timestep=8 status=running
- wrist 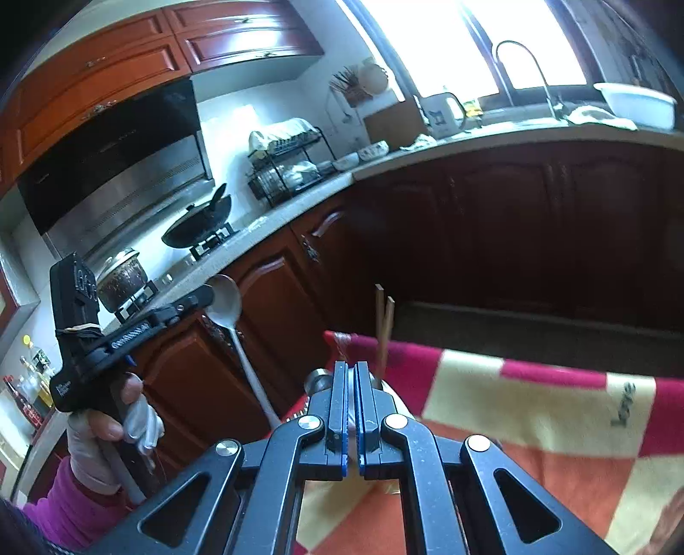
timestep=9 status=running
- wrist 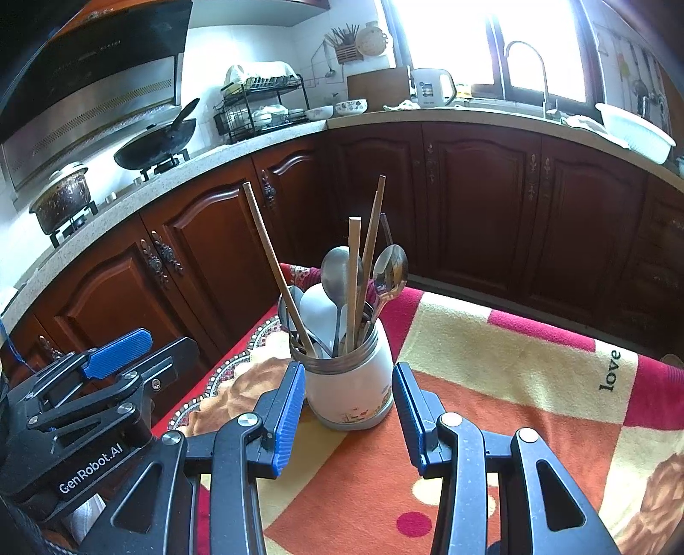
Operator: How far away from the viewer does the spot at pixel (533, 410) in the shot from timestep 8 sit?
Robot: About 9.9 in from the camera.
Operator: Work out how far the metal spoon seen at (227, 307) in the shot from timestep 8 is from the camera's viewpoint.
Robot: Estimated at 9.3 in.
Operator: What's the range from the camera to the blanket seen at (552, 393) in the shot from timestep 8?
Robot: About 9.5 in from the camera.
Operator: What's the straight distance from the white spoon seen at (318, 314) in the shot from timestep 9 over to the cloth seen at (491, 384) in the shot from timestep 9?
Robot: Somewhere around 8.7 in.
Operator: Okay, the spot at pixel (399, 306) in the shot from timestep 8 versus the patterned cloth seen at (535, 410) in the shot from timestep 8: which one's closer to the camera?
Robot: The patterned cloth seen at (535, 410) in the shot from timestep 8 is closest.
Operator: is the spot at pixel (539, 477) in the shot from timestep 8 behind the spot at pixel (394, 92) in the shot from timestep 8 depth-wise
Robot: No.
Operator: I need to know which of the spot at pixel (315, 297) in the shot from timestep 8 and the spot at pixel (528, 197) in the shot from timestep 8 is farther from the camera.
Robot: The spot at pixel (315, 297) in the shot from timestep 8.
